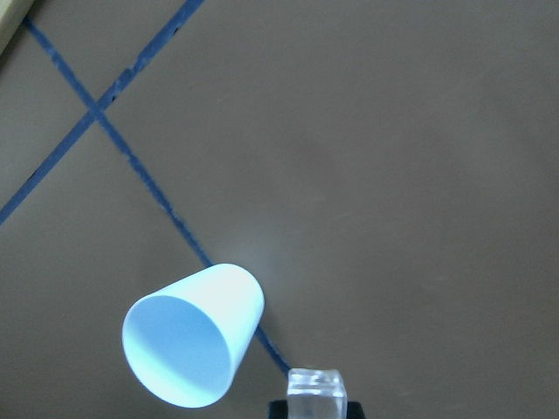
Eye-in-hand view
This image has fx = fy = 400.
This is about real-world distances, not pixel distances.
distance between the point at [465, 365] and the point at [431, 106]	176 mm
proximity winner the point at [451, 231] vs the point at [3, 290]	the point at [451, 231]
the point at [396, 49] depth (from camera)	248 mm
